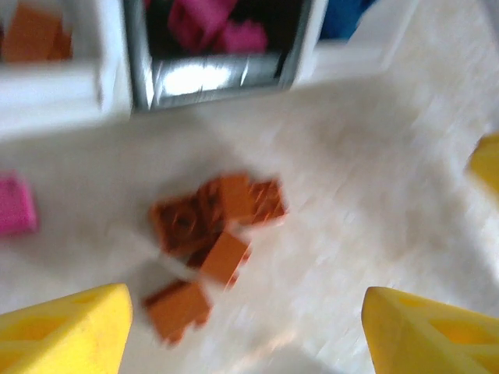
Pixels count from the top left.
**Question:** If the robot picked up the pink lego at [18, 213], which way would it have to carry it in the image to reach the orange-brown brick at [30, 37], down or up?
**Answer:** Up

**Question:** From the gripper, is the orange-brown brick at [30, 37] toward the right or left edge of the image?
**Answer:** Left

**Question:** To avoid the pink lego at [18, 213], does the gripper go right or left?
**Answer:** Right

